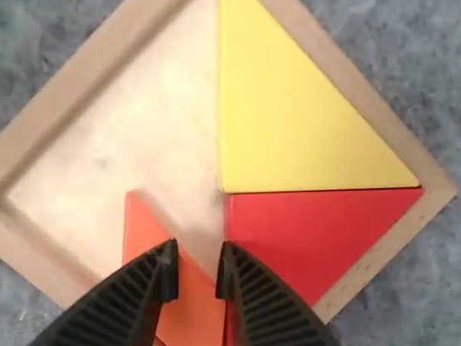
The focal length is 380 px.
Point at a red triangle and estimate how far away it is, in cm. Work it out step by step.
Location: (311, 235)
Edge pixels: (323, 191), (326, 290)
Apparent size = sqrt((326 - 323)^2 + (290 - 191)^2) = 99 px
Physical size ≈ 3.5 cm
Distance = focal length * physical size / apparent size = 380 * 3.5 / 99 = 13.4 cm
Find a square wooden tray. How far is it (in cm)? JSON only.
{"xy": [123, 121], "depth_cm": 12.7}
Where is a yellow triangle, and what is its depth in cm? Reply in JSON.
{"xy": [292, 133], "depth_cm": 12.7}
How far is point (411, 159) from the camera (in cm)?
13.2
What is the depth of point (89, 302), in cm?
9.4
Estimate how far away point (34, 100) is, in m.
0.119
